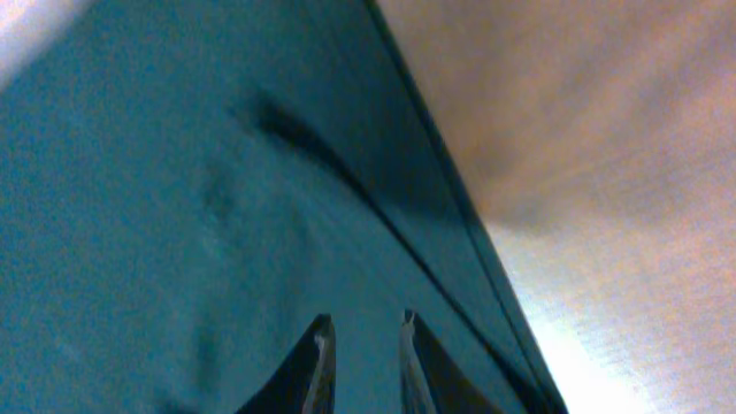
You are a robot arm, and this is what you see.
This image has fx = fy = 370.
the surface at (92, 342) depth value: 7.5 inches
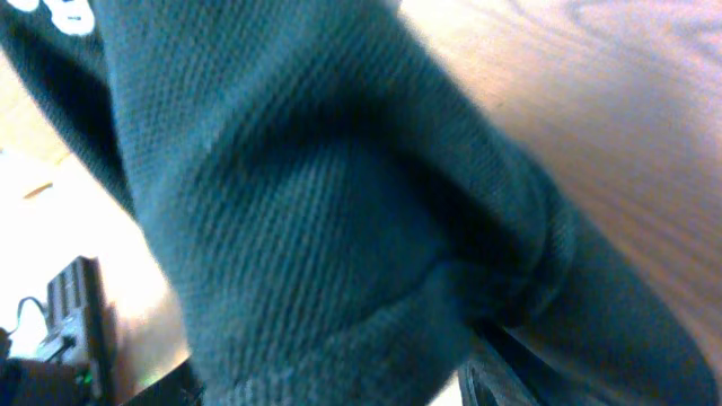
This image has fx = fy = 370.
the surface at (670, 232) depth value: 9.8 inches
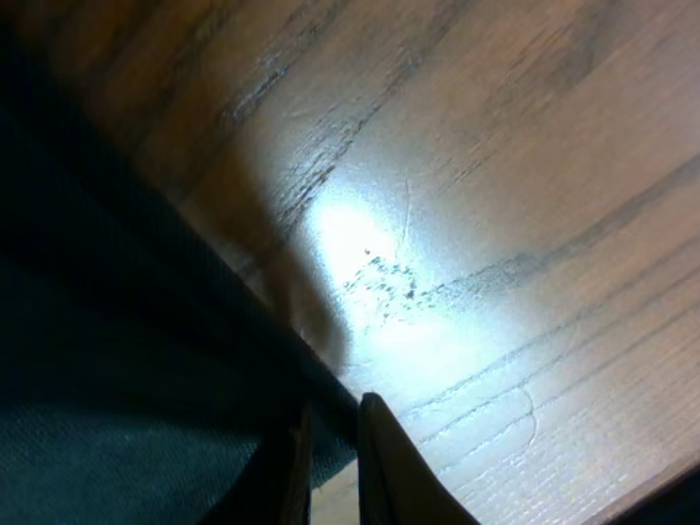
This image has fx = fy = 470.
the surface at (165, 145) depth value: 2.6 inches
